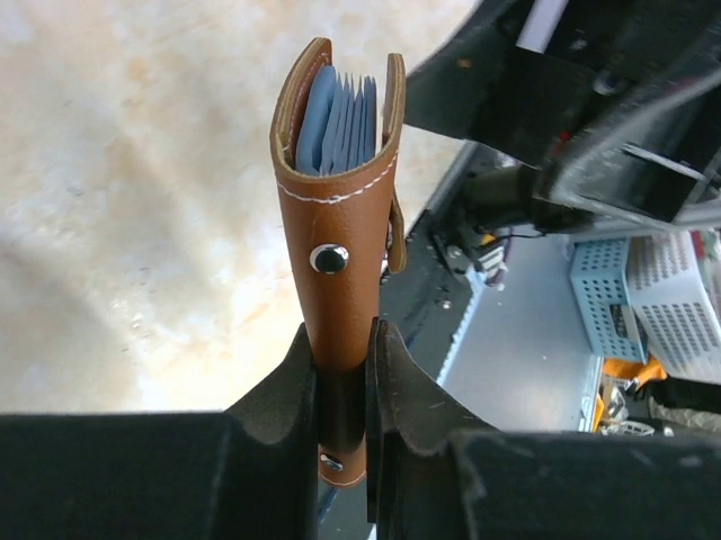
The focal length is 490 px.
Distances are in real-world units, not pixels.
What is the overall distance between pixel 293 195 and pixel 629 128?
0.444 ft

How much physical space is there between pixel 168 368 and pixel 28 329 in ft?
0.222

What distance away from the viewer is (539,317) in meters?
0.688

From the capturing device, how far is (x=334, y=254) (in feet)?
0.287

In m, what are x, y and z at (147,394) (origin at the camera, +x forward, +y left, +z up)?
(0.235, 0.105, -0.061)

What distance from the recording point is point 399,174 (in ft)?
1.426

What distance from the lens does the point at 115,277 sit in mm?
227

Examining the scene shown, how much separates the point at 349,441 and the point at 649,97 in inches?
5.87

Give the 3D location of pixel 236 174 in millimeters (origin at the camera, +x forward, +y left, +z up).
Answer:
(288, 74, 57)

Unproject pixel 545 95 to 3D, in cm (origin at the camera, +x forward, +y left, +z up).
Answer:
(23.3, -8.9, 8.4)

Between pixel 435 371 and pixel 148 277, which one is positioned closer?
pixel 148 277

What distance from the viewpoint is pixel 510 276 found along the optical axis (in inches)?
24.05

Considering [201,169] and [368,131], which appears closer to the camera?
[368,131]

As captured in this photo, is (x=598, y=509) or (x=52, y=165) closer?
(x=598, y=509)

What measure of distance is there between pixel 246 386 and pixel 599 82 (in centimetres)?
24.2

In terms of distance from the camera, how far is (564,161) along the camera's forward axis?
0.156m

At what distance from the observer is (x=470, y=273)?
51.8 centimetres

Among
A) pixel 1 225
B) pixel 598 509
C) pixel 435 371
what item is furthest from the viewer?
pixel 435 371

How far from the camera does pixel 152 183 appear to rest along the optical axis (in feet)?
0.805

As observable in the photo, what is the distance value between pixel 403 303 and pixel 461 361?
0.115m

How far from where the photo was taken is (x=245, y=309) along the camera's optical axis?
28.7cm

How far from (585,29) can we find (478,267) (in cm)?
30.7

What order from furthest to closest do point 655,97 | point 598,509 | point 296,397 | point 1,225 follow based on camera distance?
point 1,225
point 655,97
point 296,397
point 598,509
